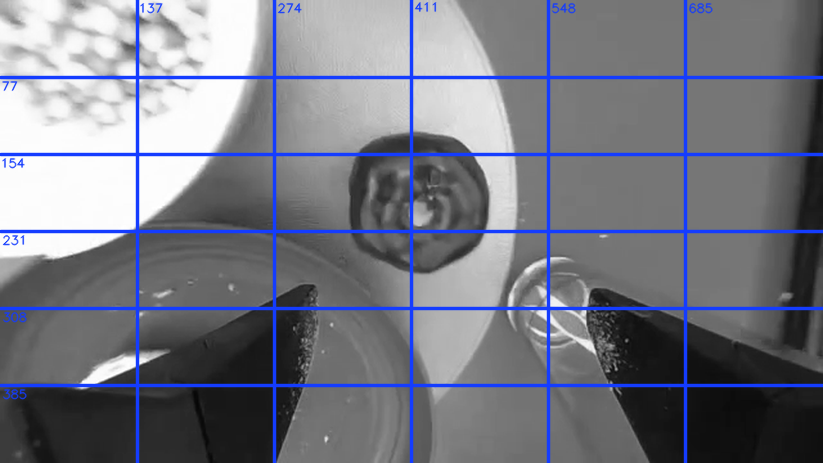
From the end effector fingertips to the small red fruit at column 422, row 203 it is 5 cm.
